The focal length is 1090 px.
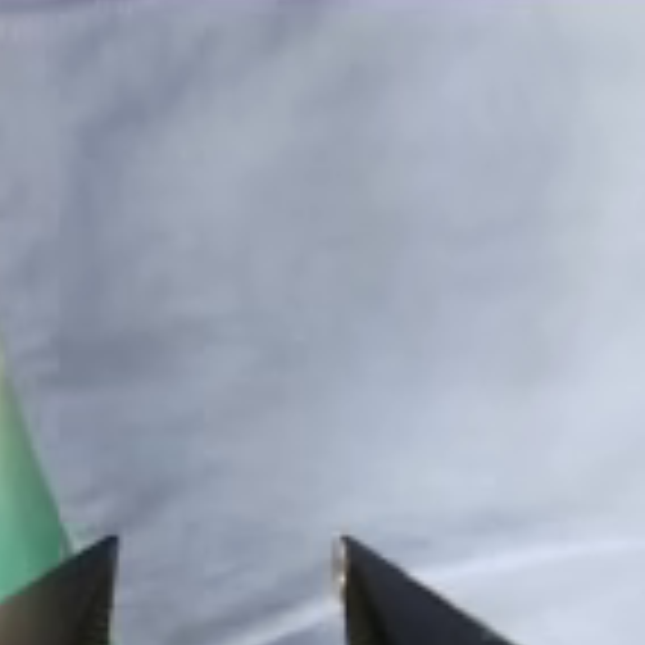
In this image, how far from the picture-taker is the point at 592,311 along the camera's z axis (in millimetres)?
259

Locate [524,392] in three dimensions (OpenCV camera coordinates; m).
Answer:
(0.048, 0.017, 0.262)

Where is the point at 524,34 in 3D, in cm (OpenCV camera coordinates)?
(4.2, -6.0, 23.5)

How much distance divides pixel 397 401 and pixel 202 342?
48 mm

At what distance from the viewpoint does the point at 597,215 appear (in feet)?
0.826

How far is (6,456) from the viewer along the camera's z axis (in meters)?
0.242

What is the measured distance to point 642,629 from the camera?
29.6 cm

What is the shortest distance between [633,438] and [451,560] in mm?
54

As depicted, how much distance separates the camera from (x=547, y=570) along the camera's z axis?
11.08 inches

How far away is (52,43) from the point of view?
0.214 meters

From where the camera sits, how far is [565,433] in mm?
268

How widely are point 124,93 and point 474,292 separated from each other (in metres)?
0.089

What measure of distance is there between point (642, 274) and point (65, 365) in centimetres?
13.3

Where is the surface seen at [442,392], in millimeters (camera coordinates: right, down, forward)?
(28, 17, 257)

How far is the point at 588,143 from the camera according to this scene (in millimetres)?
246

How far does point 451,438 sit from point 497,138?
7.0 centimetres

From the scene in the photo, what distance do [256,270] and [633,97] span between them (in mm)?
90

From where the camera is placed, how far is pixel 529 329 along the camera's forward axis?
0.257 m
